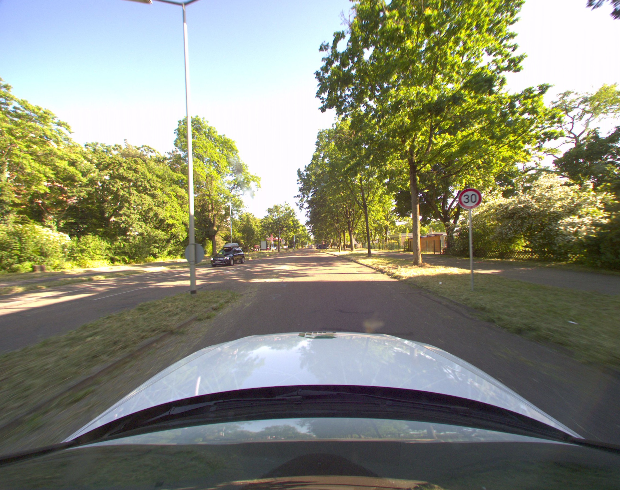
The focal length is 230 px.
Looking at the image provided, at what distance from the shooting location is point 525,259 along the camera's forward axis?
14068 mm

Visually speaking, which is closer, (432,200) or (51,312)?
(51,312)

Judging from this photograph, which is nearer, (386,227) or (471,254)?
(471,254)

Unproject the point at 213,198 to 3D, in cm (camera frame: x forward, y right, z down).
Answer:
(3743, -1624, -713)

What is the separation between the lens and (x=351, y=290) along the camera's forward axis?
7744 mm

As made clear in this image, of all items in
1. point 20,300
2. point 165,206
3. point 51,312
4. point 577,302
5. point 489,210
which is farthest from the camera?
point 165,206

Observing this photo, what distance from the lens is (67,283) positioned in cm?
1249

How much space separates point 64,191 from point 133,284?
28.0 meters

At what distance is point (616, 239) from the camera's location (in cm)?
804

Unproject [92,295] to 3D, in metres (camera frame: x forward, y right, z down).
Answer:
(8.70, -8.31, 1.90)

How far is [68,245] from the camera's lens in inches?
813

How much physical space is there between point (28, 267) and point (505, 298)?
93.5ft

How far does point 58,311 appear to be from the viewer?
6164 millimetres

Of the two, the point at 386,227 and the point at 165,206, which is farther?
the point at 386,227

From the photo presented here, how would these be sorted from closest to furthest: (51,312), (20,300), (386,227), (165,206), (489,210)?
1. (51,312)
2. (20,300)
3. (489,210)
4. (165,206)
5. (386,227)

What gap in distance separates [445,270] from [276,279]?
751cm

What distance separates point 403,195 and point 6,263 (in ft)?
110

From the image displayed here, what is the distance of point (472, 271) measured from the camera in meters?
9.72

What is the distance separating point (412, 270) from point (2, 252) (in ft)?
92.3

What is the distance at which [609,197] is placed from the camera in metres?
11.1

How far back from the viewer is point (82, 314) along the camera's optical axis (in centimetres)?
565

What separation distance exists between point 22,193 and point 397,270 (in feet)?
119

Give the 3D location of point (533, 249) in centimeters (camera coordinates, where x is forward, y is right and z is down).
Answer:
(1268, 1197, 31)
